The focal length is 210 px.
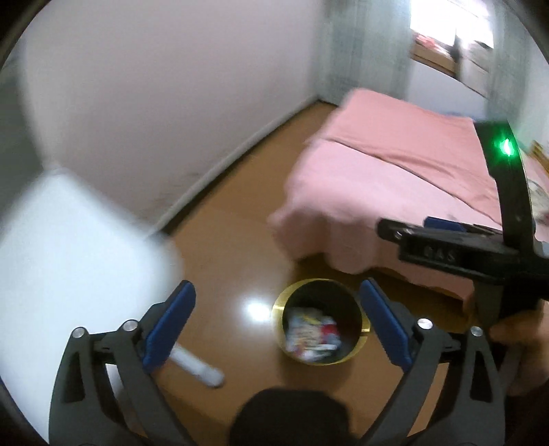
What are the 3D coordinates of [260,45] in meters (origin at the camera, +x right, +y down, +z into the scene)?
(-0.085, -1.098, 0.953)

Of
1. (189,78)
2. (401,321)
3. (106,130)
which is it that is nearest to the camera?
(401,321)

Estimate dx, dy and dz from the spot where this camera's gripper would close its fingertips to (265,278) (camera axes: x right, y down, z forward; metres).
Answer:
(-0.036, 0.167, 0.655)

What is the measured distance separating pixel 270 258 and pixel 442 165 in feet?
2.876

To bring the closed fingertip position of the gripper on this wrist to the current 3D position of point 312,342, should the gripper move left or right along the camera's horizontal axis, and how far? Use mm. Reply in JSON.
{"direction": "right", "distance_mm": 105}

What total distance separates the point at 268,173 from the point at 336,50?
2.025 meters

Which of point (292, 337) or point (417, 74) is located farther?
point (417, 74)

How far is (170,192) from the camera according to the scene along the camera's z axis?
2.981ft

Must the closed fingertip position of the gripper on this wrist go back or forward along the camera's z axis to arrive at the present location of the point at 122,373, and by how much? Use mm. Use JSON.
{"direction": "back", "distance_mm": 87}

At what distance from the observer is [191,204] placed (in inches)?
40.94

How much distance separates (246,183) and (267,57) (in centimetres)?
86.6

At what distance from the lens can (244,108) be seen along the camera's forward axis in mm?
1131

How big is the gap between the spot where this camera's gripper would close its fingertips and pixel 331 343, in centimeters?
51.9

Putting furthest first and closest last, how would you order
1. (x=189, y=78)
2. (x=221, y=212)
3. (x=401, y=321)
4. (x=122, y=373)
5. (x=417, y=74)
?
1. (x=417, y=74)
2. (x=221, y=212)
3. (x=189, y=78)
4. (x=401, y=321)
5. (x=122, y=373)

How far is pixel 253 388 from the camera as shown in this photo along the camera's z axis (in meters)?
0.519

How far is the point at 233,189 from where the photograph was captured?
1.125 m

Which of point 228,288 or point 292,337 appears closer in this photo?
point 292,337

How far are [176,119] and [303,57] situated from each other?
139.9 cm

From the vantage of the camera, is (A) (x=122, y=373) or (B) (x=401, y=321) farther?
(B) (x=401, y=321)

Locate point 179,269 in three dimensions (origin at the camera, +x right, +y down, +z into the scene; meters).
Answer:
(-0.393, 0.184, 0.805)

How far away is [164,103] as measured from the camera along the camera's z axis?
675 millimetres

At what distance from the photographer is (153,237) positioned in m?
0.878

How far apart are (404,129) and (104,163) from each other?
1.398 meters

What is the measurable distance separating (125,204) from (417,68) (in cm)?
307.8

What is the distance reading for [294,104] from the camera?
163.3 cm

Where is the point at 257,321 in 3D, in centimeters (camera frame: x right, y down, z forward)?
(-5.9, 33.4, 67.8)

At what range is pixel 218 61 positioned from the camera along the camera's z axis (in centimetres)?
78.6
